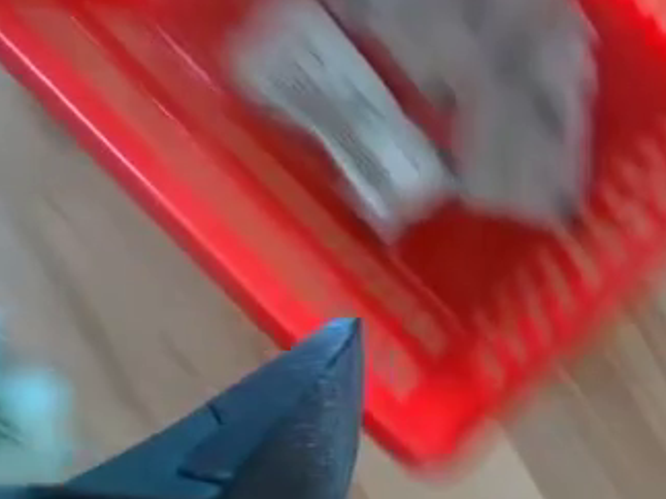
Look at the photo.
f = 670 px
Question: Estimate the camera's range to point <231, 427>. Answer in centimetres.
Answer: Around 7.3cm

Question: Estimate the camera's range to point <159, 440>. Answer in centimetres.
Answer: Around 7.2cm

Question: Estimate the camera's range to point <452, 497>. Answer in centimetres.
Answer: Around 18.5cm

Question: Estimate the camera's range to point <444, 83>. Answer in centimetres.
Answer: Around 16.7cm

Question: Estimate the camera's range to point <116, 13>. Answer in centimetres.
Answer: Around 19.0cm

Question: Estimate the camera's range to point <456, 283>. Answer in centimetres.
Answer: Around 17.7cm

